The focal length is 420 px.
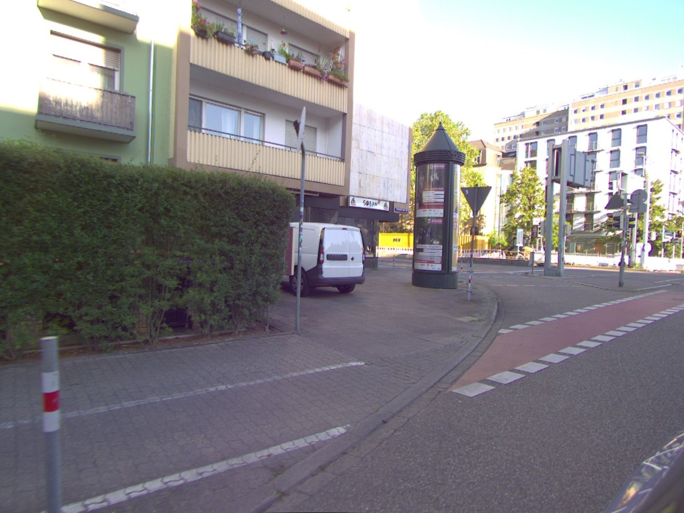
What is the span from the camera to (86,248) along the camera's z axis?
16.3 ft

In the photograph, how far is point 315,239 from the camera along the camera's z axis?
10297 mm

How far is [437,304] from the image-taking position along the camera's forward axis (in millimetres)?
10454

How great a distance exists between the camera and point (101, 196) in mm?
4989

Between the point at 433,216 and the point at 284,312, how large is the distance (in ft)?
24.7

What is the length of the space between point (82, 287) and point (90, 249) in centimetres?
45

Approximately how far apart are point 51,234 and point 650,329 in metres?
9.99

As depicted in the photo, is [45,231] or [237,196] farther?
[237,196]

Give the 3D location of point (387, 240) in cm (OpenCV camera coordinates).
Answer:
(570, -194, 5374)

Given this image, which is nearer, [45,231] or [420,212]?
[45,231]

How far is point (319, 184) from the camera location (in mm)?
15590

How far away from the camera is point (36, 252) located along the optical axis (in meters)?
4.66

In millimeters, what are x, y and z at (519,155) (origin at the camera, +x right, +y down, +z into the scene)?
(28061, -15414, 69254)

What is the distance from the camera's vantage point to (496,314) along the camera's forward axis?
31.7ft

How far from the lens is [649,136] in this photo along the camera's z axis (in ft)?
199

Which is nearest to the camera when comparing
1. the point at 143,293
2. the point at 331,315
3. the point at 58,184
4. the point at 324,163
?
the point at 58,184

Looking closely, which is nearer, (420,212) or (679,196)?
(420,212)

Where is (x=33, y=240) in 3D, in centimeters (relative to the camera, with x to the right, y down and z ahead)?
(-354, -17, 465)

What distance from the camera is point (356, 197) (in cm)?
2109

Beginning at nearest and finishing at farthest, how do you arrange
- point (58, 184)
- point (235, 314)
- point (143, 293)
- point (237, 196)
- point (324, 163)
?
1. point (58, 184)
2. point (143, 293)
3. point (237, 196)
4. point (235, 314)
5. point (324, 163)

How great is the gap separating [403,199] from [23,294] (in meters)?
20.7

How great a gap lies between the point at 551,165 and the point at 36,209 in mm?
25035

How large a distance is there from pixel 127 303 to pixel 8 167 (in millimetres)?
2011
